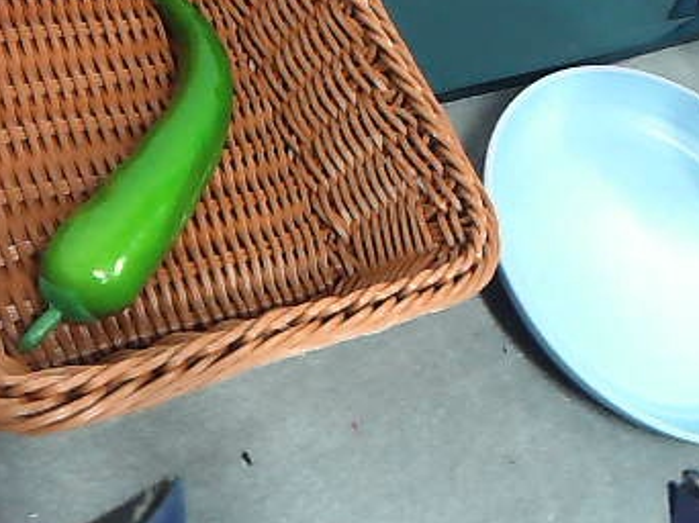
Prompt: Swinging the camera to the right, is the blue plate near [691, 307] lost from view later or earlier than the middle of the current shot?
Response: later

Prompt: Would the blue plate near [691, 307] appear on the left or right if this photo were shown mirrored?
Response: left

Prompt: Scanning sideways across the image, starting from which edge, left or right, would the pepper near [101, 256] turn up later?
Response: right

Prompt: Which half of the picture would contain the pepper near [101, 256], right or left, after a flip that keeps the top and bottom edges where they are?
Response: right

